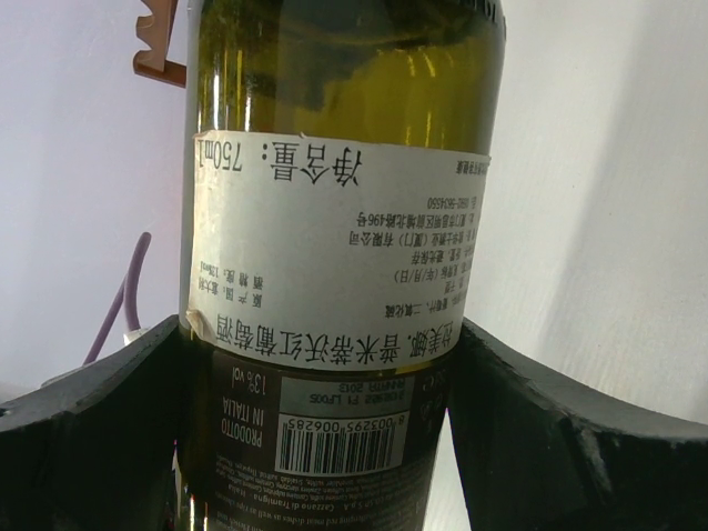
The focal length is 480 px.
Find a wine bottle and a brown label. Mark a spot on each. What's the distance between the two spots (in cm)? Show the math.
Wine bottle: at (342, 88), depth ≈ 8.2 cm
Brown label: at (325, 439), depth ≈ 9.2 cm
Gap across the image ≈ 6.4 cm
Depth gap = 9.2 − 8.2 = 1.0 cm
Straight-line distance = √(gap across the image² + depth gap²) = √(6.4² + 1.0²) = 6.5 cm
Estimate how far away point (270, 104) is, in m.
0.084
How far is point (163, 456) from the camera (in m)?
0.112
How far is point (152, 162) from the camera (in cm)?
83.7
